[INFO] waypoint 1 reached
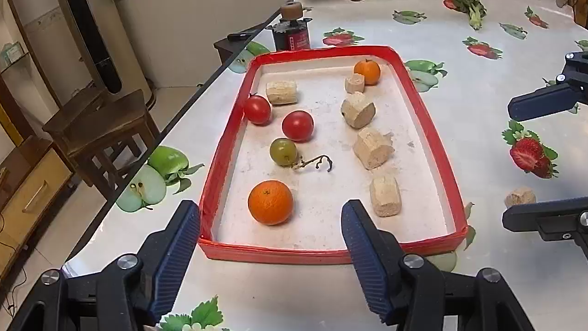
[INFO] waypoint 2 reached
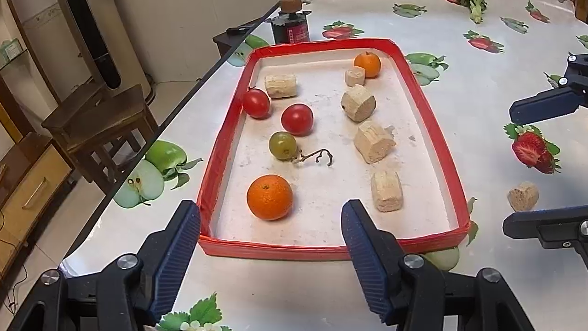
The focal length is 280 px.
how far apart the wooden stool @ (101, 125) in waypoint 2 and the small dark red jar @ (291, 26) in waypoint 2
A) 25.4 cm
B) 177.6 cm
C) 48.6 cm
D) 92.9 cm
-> D) 92.9 cm
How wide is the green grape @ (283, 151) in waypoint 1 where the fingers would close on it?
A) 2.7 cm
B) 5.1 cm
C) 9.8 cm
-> A) 2.7 cm
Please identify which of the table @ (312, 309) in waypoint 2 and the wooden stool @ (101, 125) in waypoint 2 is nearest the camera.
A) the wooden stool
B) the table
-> B) the table
